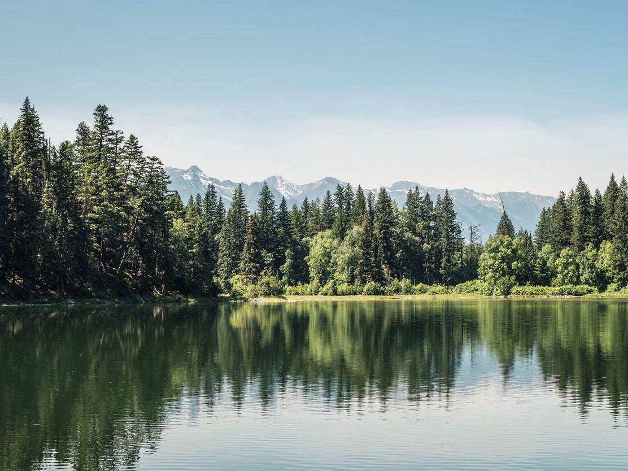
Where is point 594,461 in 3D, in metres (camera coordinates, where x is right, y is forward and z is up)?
(6.52, 16.81, -5.25)

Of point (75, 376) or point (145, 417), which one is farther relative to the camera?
point (75, 376)

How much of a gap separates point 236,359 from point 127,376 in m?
7.49

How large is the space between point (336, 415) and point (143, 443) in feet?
20.0

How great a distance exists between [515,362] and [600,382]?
25.1 ft

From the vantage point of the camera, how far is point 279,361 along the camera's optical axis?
124 feet

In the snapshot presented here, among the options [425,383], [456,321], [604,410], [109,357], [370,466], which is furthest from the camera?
[456,321]

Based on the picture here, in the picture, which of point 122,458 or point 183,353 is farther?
point 183,353

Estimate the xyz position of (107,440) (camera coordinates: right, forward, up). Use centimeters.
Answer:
(-528, 2019, -531)

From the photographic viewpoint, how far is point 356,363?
36447 millimetres

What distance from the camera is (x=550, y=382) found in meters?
29.2

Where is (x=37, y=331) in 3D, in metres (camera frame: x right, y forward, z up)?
(-18.49, 53.37, -6.51)

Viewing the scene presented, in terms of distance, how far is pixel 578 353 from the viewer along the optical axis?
39.1 meters

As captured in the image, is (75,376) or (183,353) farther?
(183,353)

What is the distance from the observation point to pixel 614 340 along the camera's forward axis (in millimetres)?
45100

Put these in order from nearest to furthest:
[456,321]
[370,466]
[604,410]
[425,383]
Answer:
[370,466]
[604,410]
[425,383]
[456,321]

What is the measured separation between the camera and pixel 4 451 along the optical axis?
18.7m

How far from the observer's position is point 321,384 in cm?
2981

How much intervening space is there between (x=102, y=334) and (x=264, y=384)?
83.6 feet

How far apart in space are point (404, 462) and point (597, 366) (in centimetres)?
1953

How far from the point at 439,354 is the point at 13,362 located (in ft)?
68.5

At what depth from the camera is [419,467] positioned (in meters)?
16.8

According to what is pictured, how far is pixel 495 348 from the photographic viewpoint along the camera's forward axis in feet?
142
